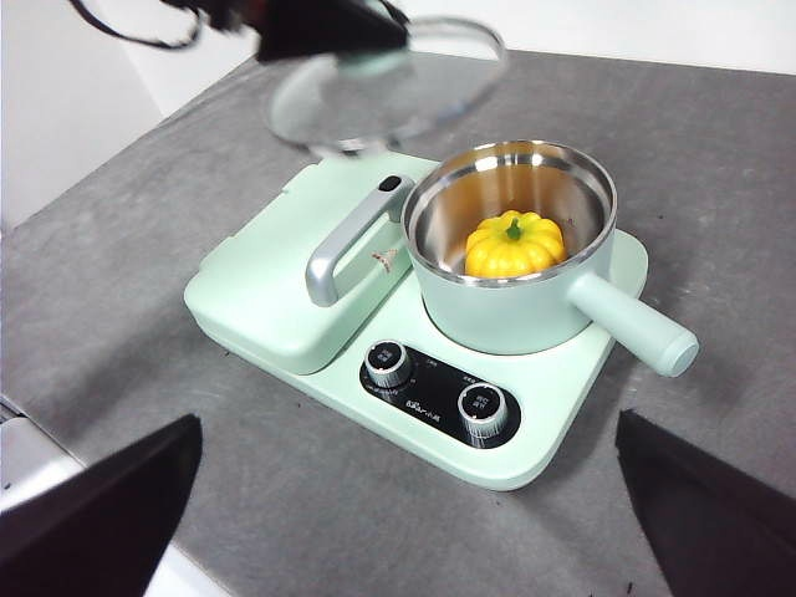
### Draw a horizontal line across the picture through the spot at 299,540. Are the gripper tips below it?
no

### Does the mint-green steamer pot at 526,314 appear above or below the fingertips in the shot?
above

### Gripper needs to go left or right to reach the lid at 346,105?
left

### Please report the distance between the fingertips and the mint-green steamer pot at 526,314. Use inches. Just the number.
11.0

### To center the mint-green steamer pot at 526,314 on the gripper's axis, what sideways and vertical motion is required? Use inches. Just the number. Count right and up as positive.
(3.2, -3.2)

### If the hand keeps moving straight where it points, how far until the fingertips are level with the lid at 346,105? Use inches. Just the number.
10.4

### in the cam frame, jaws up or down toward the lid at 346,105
up

